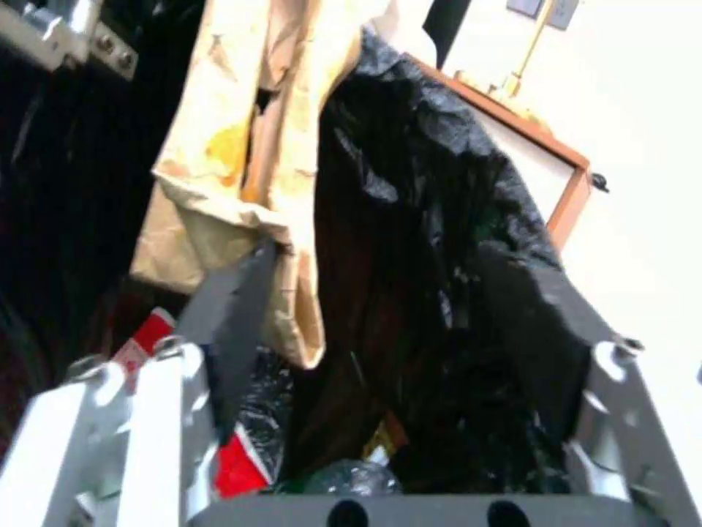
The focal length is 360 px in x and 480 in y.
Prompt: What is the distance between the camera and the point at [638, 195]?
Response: 0.845 metres

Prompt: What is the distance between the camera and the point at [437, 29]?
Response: 1.062 metres

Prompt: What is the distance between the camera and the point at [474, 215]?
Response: 0.208 metres

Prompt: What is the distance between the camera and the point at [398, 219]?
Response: 0.240 metres

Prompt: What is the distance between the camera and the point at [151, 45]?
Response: 0.172 metres

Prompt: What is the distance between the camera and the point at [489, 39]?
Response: 1.032 metres

